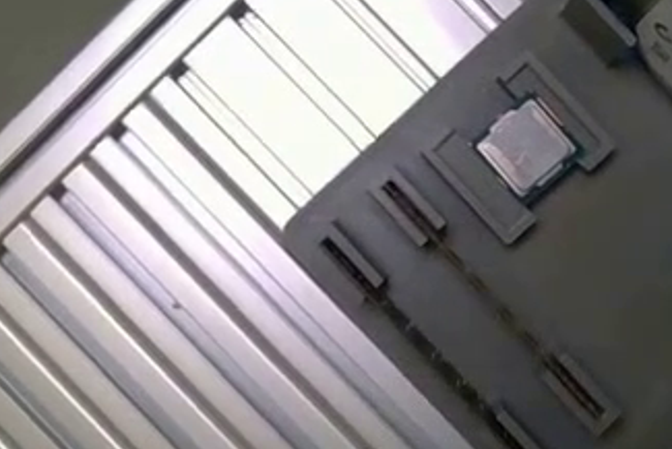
56 mm wide hole, the processor chip pass or not
(Y/N) -> Y.
I want to know how far the processor chip is from the camera. [millimeters] Answer in a sentence. -> Looking through the camera, the processor chip is about 353 mm away.
